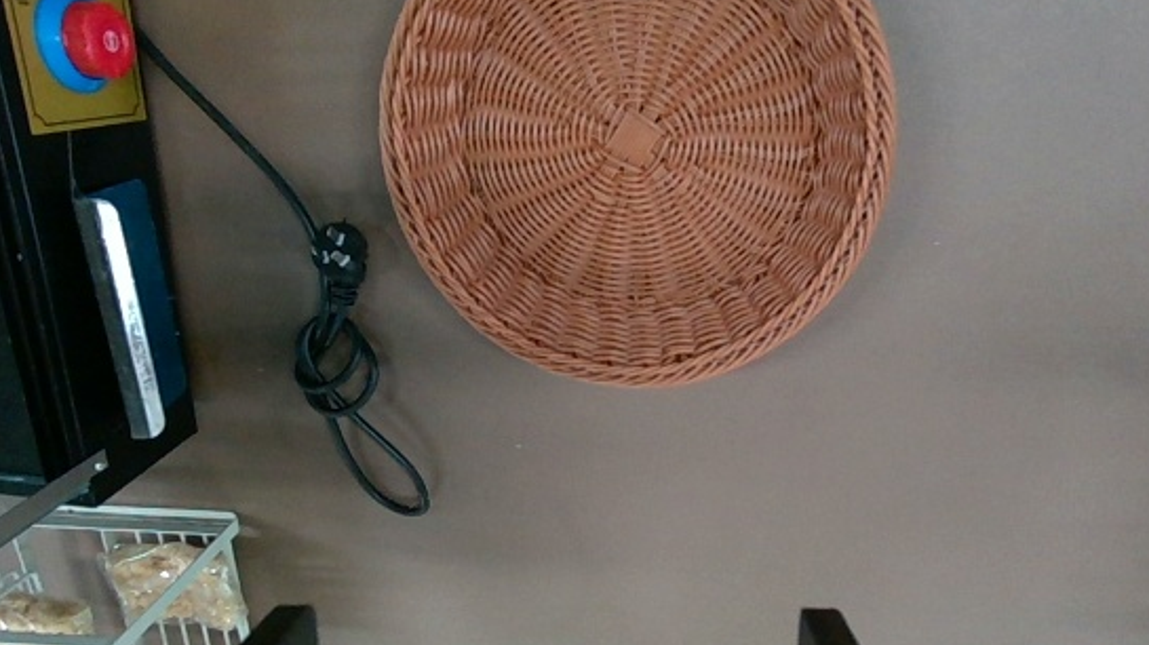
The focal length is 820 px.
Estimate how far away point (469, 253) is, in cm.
51.8
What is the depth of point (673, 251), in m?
0.52
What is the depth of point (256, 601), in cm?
68.4
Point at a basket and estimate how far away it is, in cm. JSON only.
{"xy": [641, 121], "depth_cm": 49.6}
